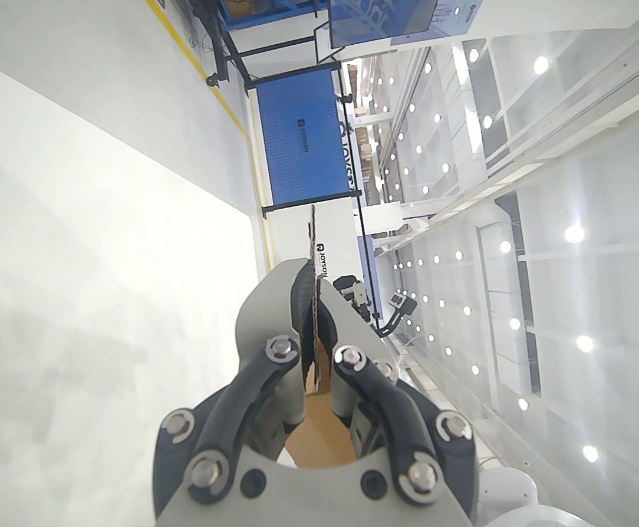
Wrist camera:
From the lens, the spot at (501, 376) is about 5275 mm away.
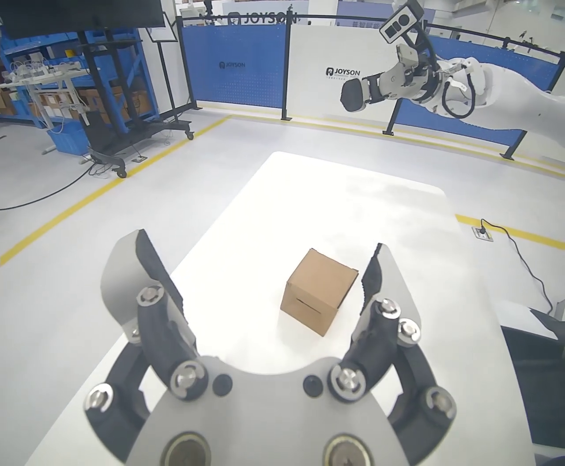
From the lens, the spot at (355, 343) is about 77 mm away.
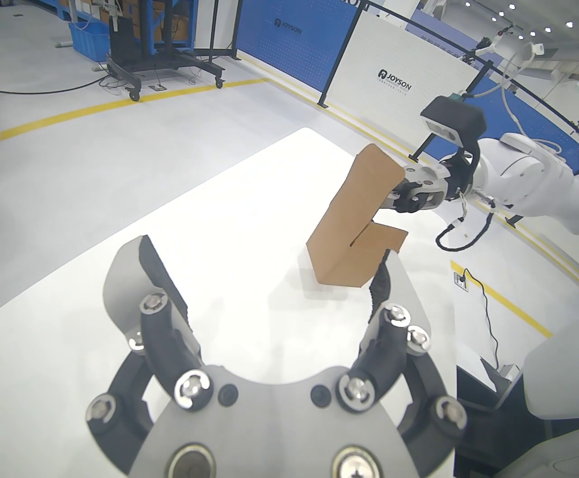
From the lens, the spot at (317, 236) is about 371 mm away.
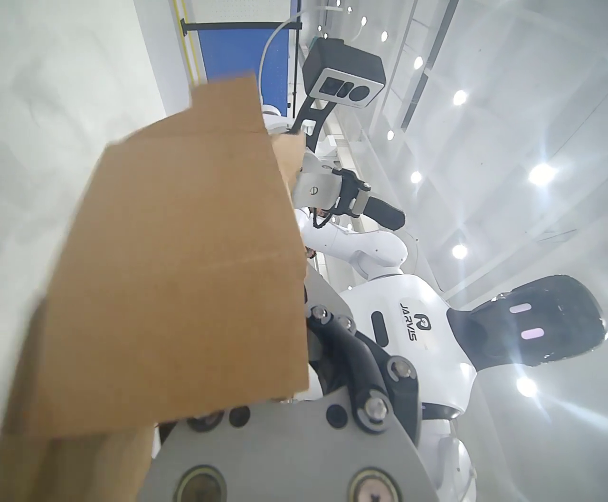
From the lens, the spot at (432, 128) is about 4479 mm away.
